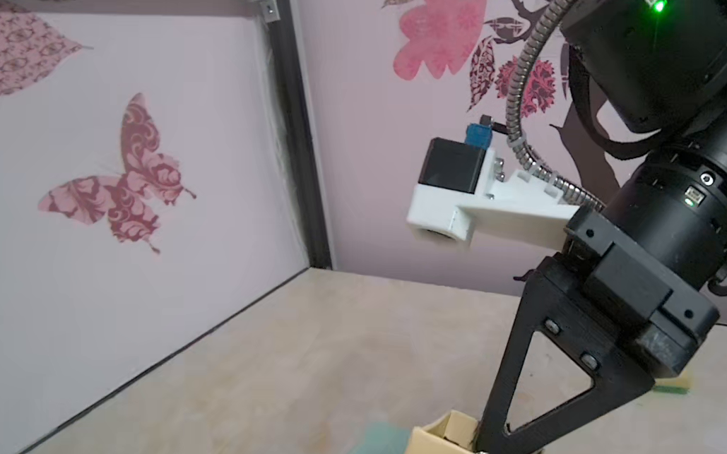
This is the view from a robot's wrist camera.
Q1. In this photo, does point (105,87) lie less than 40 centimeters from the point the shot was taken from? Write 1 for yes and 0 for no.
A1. 0

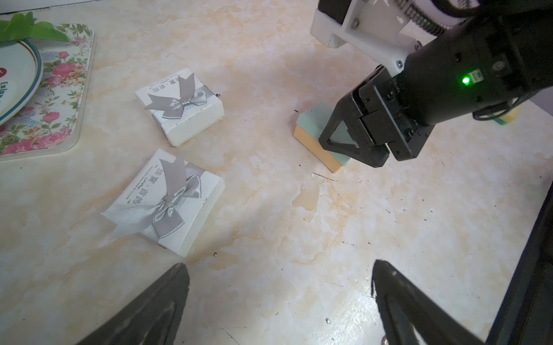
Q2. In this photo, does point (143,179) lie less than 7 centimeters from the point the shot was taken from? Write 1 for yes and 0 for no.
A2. 0

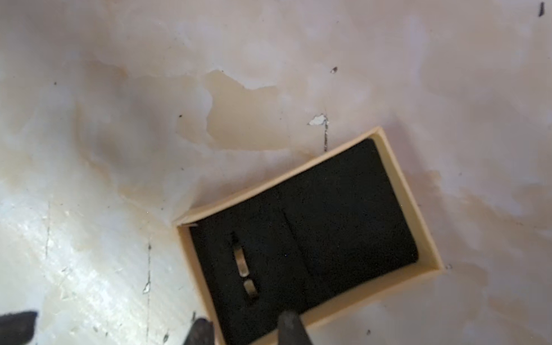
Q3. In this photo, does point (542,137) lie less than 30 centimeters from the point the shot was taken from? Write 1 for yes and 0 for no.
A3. 1

